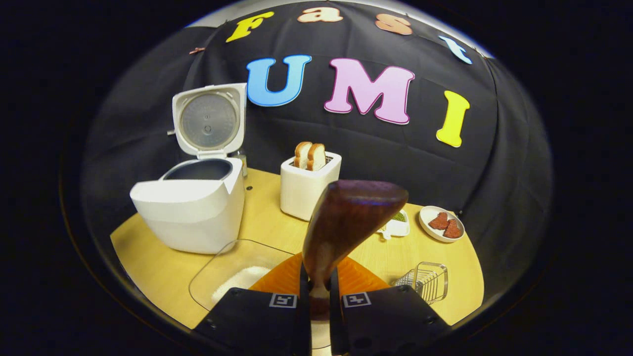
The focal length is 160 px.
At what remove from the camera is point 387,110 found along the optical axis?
534 millimetres

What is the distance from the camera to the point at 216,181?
23.2 cm

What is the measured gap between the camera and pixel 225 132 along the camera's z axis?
0.381 m

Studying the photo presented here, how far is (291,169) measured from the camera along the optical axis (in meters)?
0.382

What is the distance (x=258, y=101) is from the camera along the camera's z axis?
625 millimetres

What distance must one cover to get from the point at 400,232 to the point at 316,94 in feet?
2.134

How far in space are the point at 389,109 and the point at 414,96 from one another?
139 millimetres

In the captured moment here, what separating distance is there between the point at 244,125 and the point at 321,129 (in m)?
0.342

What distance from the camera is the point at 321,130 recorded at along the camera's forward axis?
64.0 cm

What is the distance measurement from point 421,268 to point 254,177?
67.2 cm

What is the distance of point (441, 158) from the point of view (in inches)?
21.70

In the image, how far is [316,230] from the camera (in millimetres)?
66

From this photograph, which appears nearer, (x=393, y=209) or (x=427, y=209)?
(x=393, y=209)

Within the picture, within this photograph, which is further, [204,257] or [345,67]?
[345,67]

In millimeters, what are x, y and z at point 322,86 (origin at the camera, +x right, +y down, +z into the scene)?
(23, -447, 550)

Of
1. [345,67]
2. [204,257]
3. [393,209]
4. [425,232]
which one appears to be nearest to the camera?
[393,209]

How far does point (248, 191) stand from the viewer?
21.40 inches

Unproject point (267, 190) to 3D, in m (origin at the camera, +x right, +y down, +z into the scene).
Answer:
(-0.183, 0.039, 0.561)

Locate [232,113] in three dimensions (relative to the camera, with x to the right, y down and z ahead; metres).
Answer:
(-0.232, -0.209, 0.352)

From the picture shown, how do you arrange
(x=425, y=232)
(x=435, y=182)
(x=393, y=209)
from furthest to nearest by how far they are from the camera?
(x=435, y=182), (x=425, y=232), (x=393, y=209)

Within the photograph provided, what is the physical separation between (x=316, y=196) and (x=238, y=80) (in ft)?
2.506

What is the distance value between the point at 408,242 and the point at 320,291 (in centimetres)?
39.1

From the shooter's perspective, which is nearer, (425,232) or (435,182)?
(425,232)
